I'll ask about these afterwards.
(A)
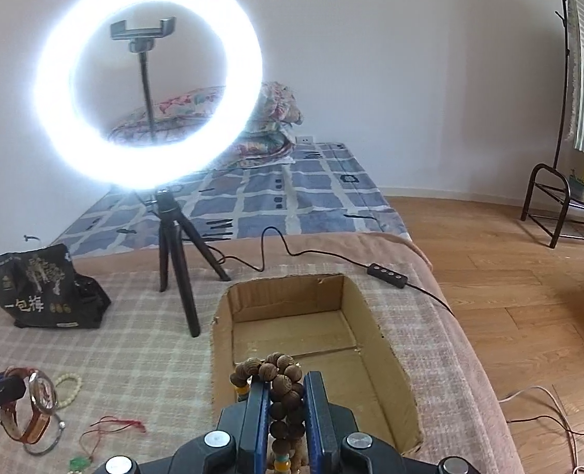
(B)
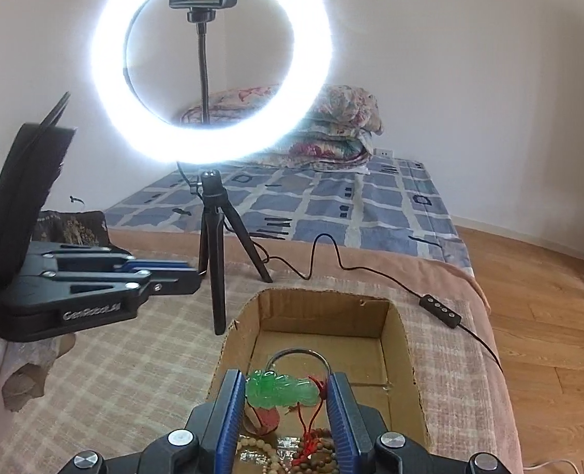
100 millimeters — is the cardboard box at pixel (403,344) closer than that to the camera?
No.
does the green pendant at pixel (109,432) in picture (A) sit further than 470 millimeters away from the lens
No.
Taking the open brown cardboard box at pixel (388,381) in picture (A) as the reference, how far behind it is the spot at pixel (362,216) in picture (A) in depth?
Around 478 millimeters deeper.
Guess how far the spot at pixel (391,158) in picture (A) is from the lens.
1685 millimeters, roughly.
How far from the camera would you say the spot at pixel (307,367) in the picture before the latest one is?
About 350 millimeters from the camera.
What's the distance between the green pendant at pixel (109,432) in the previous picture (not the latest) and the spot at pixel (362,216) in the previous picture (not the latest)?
My estimate is 684 millimeters.
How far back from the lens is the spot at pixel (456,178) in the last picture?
Somewhere near 1494 millimeters.
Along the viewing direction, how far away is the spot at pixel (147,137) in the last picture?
It's 337 millimeters away.
